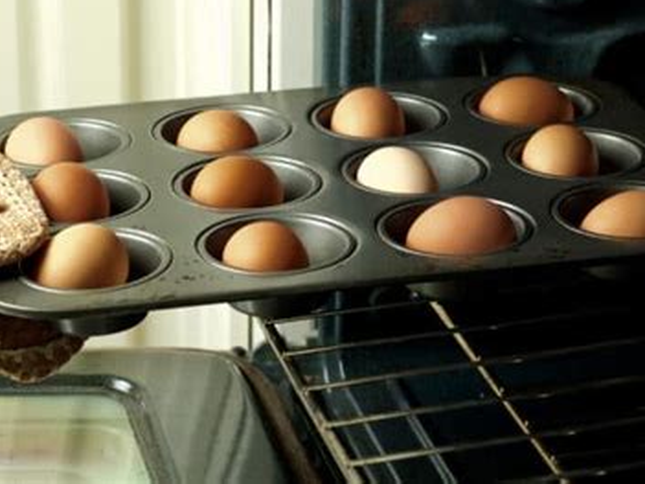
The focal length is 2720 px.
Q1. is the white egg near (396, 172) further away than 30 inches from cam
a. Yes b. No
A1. a. Yes

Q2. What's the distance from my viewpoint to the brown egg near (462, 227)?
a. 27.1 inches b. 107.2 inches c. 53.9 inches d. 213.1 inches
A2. c. 53.9 inches

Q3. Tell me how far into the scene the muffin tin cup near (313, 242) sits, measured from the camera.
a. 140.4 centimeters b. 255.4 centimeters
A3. a. 140.4 centimeters

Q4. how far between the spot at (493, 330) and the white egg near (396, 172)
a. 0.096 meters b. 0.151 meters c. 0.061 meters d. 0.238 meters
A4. b. 0.151 meters

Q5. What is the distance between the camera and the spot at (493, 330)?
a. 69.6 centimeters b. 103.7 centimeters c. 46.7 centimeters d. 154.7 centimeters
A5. d. 154.7 centimeters

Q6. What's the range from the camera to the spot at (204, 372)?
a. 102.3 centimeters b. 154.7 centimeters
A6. b. 154.7 centimeters

